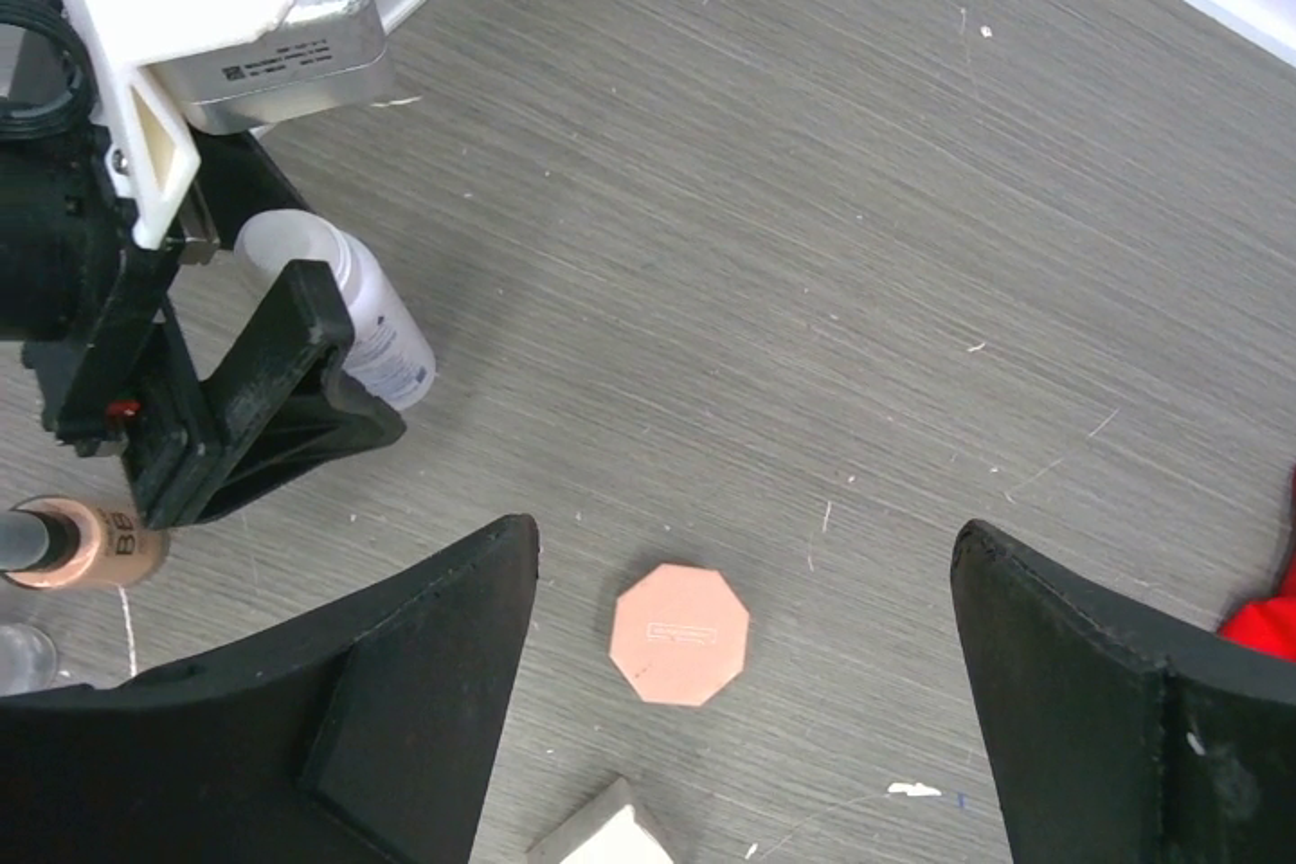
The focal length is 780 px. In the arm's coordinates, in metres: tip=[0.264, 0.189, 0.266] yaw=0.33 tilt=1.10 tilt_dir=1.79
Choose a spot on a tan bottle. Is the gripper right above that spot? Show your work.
Tan bottle: pixel (76, 544)
Spot straight below the gripper: (643, 578)
Gap right in the image ≈ -0.217 m
Gap up in the image ≈ 0.011 m
Image right, in the arm's axes = (cos(yaw), sin(yaw)) = (cos(0.33), sin(0.33)) = (0.946, 0.324)
Image up, in the arm's axes = (-sin(yaw), cos(yaw)) = (-0.324, 0.946)
Move = gap right × image right + gap up × image up = -0.217 × (0.946, 0.324) + 0.011 × (-0.324, 0.946) = (-0.209, -0.060) m
Goal = tip + move = (0.264, 0.189) + (-0.209, -0.060) = (0.055, 0.129) m
Distance to move = √((-0.209)² + (-0.060)²) = 0.217 m
Lined up (within 0.02 m)? 0.217 ≥ 0.02, so no
